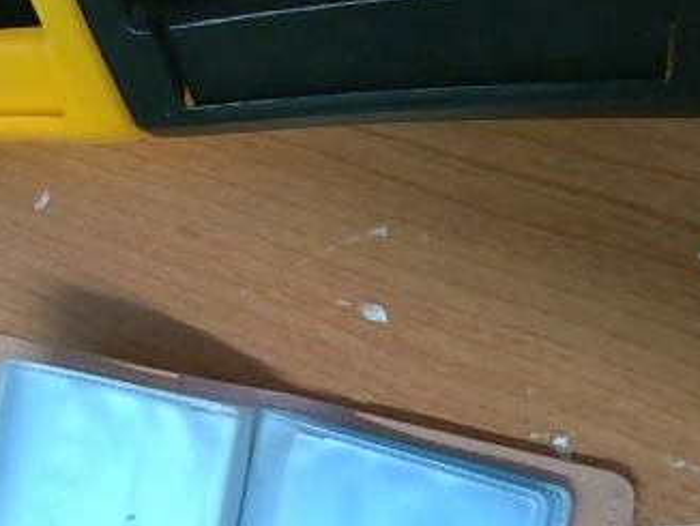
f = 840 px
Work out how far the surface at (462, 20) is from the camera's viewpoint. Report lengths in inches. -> 5.8 in
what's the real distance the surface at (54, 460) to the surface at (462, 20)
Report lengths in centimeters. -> 13.2 cm
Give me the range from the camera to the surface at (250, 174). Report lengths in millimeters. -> 207 mm
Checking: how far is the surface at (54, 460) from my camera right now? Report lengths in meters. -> 0.191 m
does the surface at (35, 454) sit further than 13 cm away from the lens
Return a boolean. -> True
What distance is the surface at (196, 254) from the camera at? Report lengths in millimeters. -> 210 mm
